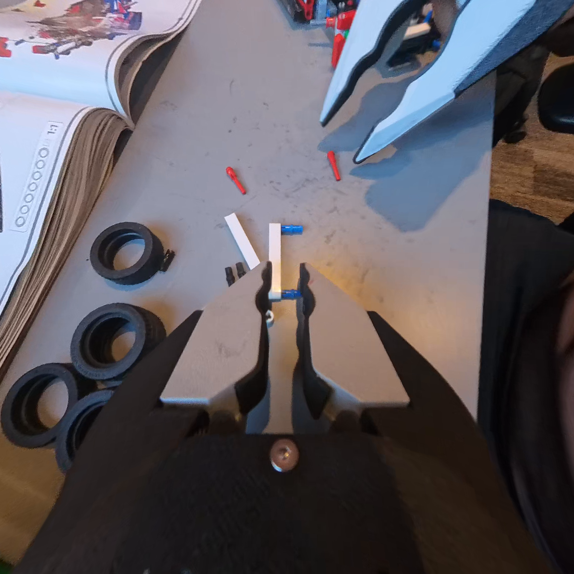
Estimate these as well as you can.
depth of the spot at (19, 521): 127 millimetres
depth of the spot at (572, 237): 265 millimetres
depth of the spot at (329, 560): 38 millimetres
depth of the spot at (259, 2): 263 millimetres
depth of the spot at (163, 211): 184 millimetres
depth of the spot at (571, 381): 176 millimetres
